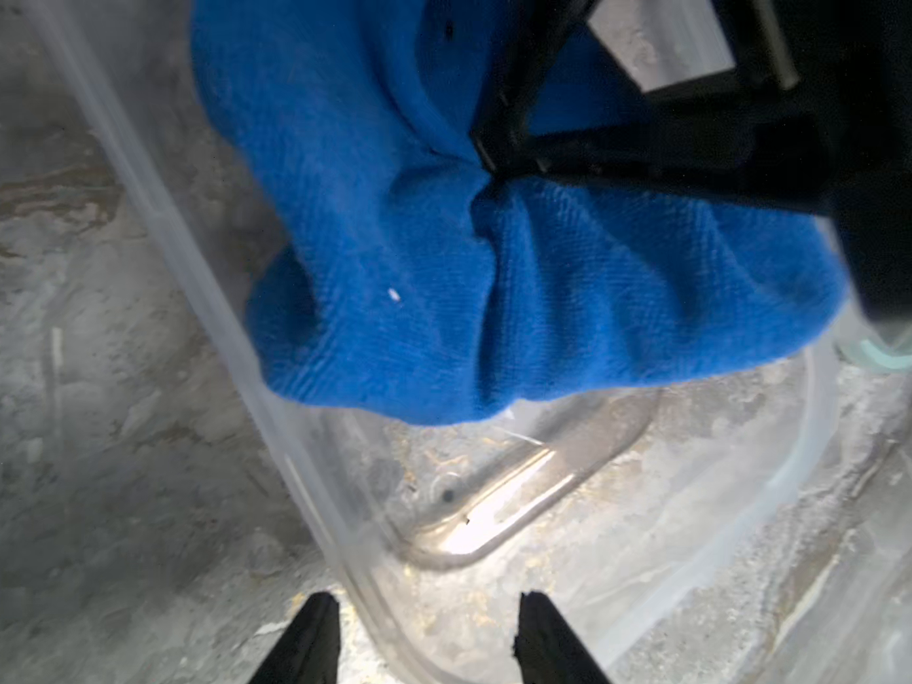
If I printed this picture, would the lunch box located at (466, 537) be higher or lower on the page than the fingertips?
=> higher
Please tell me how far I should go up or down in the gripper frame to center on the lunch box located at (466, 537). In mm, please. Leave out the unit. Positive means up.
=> -25
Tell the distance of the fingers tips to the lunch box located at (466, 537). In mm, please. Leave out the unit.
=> 54
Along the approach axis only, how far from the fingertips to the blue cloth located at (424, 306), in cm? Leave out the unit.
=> 3.2
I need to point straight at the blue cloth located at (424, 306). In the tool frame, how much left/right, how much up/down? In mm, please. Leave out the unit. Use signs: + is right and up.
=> [-2, 56]
